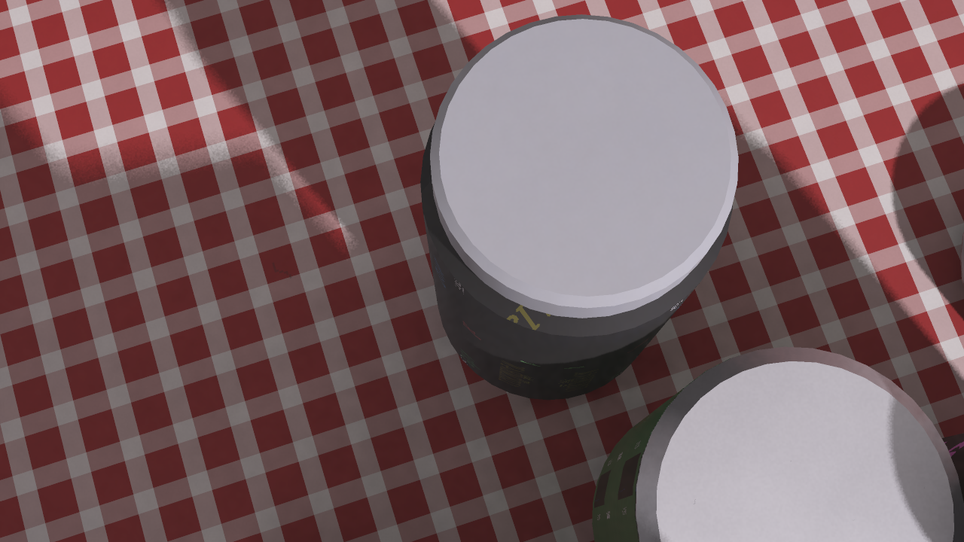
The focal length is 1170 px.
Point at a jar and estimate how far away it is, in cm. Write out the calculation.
Pixel: (573, 200)
Edges: (444, 98), (684, 300)
Size in the image = sqrt((684 - 444)^2 + (300 - 98)^2) = 314 px
Real size ≈ 6.9 cm
Distance from the camera = focal length * real size / size in the image = 1170 * 6.9 / 314 = 25.7 cm
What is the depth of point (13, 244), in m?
0.39
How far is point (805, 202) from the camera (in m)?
0.39
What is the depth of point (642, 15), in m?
0.41
